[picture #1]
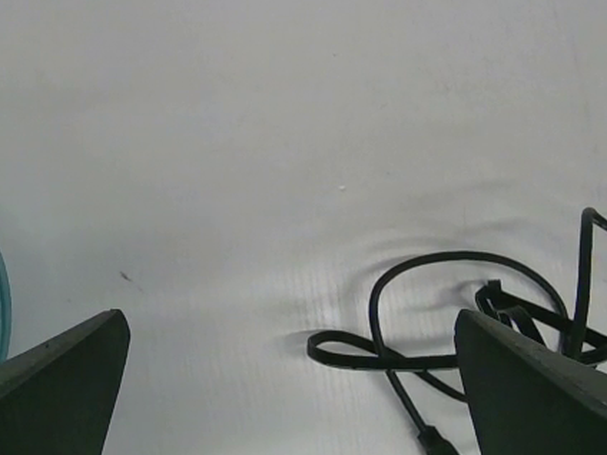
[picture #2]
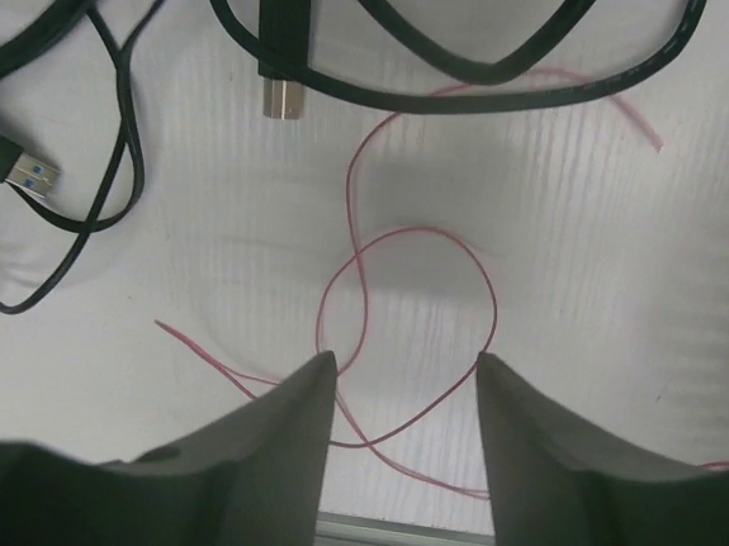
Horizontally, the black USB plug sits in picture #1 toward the right.
